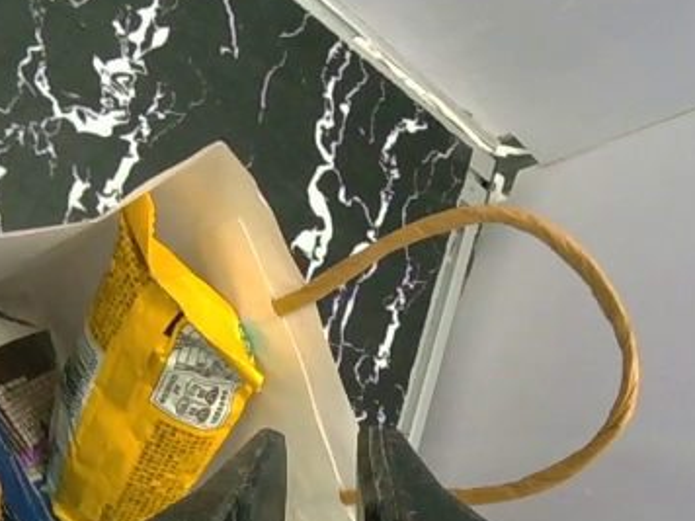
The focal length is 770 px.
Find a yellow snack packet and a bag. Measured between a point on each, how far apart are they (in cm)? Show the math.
Yellow snack packet: pixel (161, 375), depth ~ 21.8 cm
Bag: pixel (213, 180), depth ~ 19.7 cm
Offset in the image plane ~ 5.4 cm
Depth offset = 21.8 - 19.7 = 2.1 cm
Distance = sqrt(offset in the image plane**2 + depth offset**2) = sqrt(5.4**2 + 2.1**2) = 5.8 cm
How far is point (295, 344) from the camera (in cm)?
21.0
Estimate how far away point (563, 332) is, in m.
0.496
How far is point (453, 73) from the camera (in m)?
0.551
